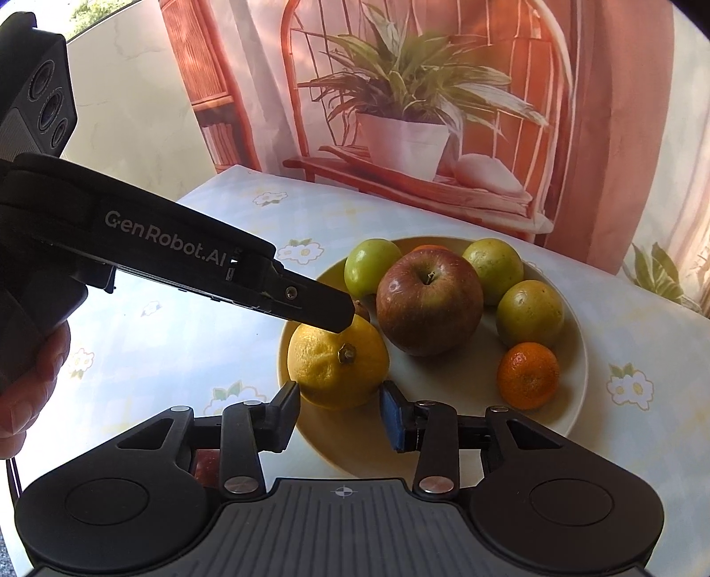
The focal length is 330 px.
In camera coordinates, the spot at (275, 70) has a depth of 422mm.
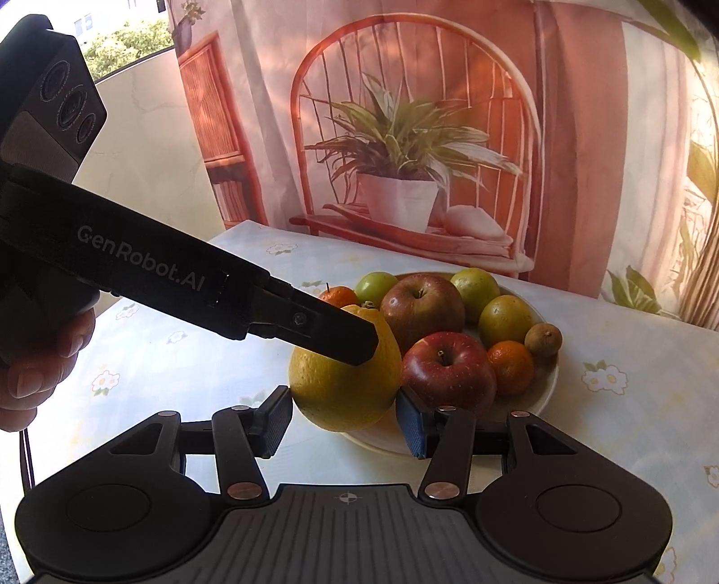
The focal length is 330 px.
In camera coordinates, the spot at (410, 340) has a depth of 228mm.
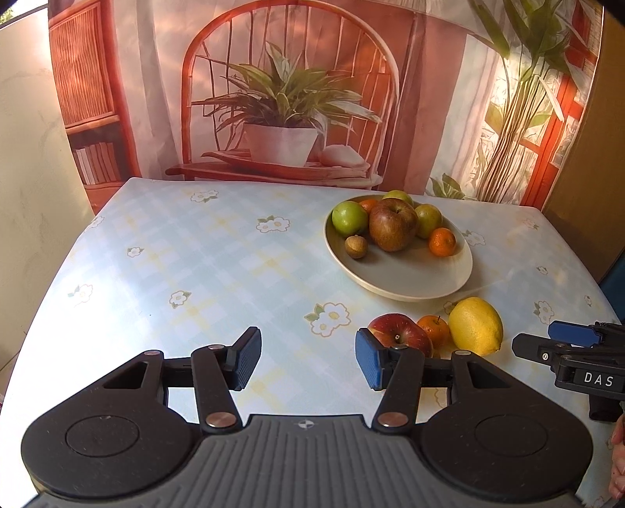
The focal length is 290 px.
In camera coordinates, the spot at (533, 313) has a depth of 298mm.
